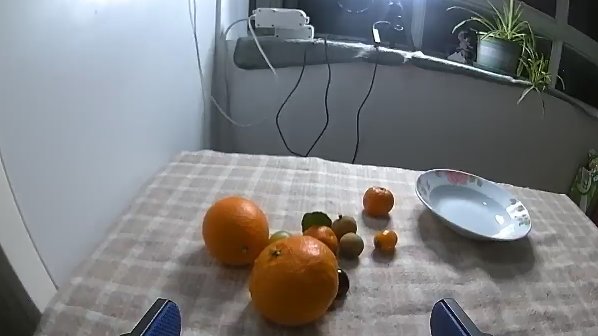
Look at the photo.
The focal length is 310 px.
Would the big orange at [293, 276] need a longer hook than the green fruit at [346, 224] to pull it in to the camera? no
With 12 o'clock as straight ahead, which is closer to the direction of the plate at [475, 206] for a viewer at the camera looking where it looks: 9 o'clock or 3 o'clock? 3 o'clock
